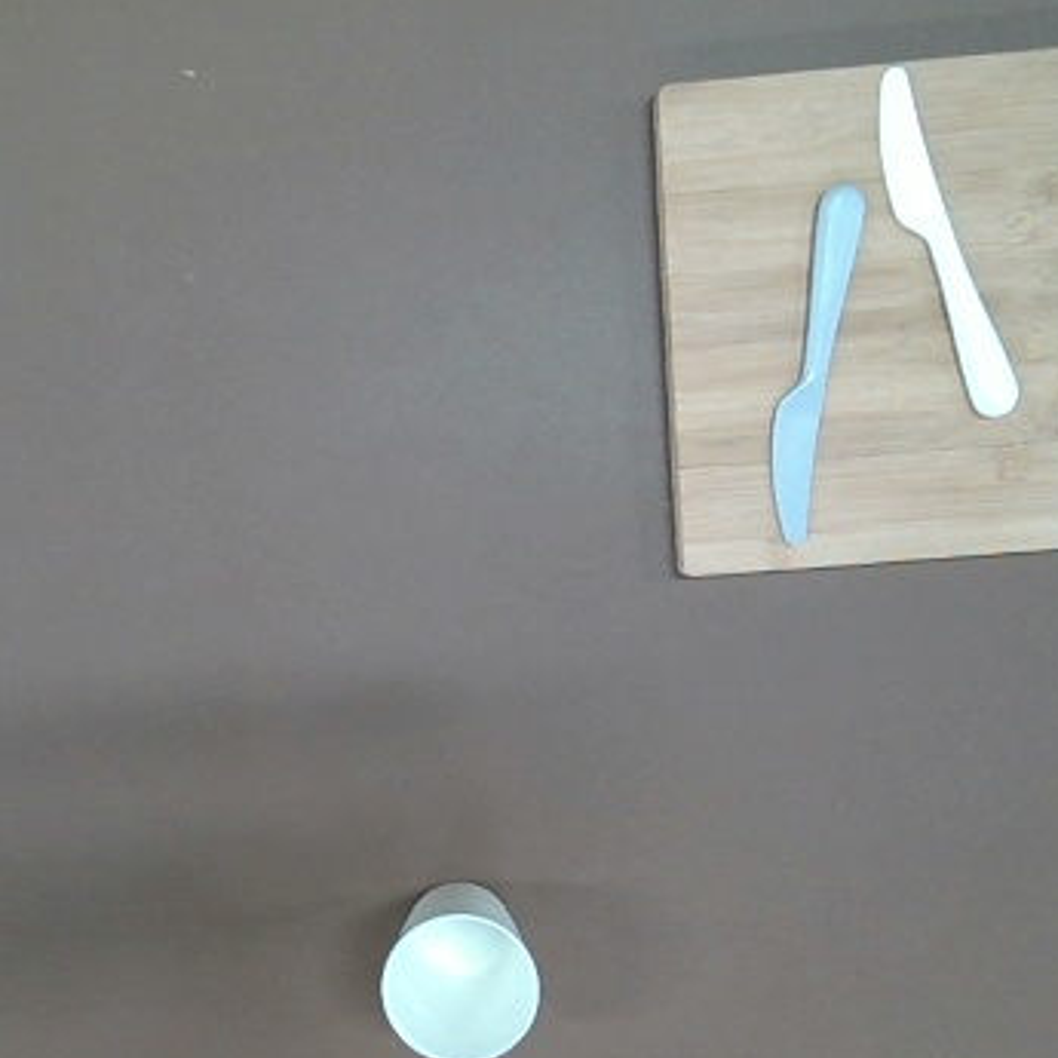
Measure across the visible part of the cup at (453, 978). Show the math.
True span: about 7.4 cm
Endpoints: (388, 1011), (523, 944)
Apparent span = sqrt((523 - 388)^2 + (1011 - 944)^2) = 151 px
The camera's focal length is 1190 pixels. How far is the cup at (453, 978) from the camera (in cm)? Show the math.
Depth = focal length * true span / apparent span = 1190 * 7.4 / 151 = 58.3 cm
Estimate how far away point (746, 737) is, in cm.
63.5
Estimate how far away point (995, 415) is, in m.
0.598
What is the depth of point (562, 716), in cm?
63.6
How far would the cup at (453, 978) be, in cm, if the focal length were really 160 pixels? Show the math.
Depth = focal length * true span / apparent span = 160 * 7.4 / 151 = 7.8 cm
